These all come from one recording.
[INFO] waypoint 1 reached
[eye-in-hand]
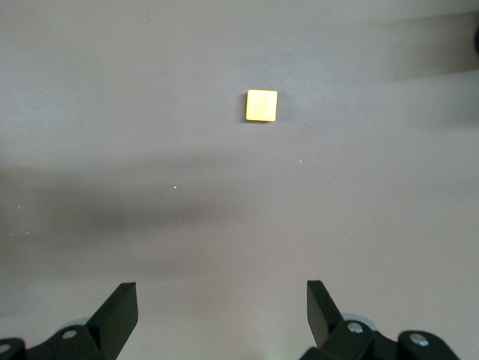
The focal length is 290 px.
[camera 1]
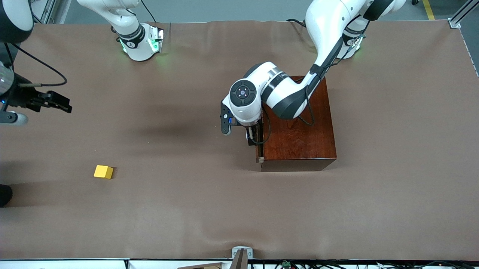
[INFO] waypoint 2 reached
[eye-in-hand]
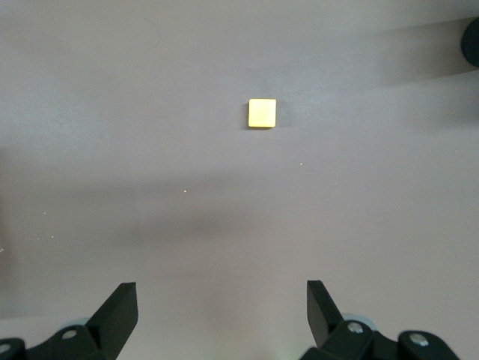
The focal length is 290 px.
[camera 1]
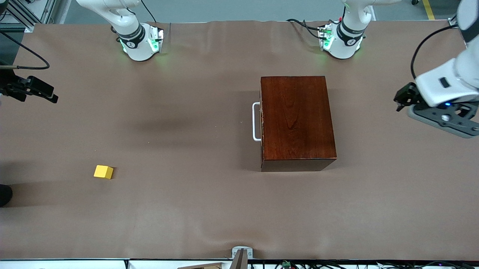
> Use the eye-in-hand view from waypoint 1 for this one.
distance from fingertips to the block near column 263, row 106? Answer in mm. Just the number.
377
